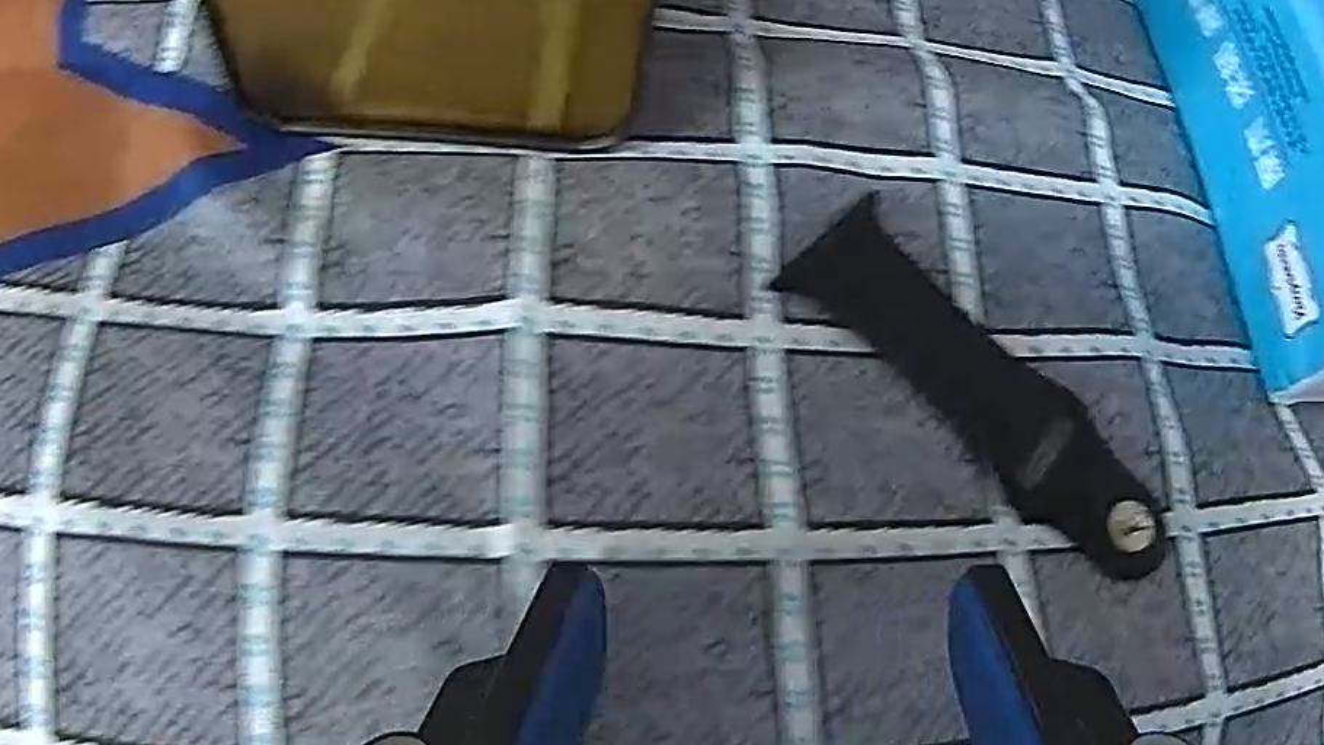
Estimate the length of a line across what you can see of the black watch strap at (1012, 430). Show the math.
Physical size ≈ 9.4 cm
Edges: (819, 234), (1151, 571)
Apparent size = sqrt((1151 - 819)^2 + (571 - 234)^2) = 473 px
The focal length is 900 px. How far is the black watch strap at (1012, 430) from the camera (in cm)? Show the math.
Depth = focal length * physical size / apparent size = 900 * 9.4 / 473 = 17.9 cm
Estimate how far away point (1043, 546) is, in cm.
16.0
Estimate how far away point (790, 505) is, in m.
0.150
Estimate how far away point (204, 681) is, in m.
0.111
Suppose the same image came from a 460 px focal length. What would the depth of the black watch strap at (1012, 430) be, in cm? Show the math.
Depth = focal length * physical size / apparent size = 460 * 9.4 / 473 = 9.1 cm
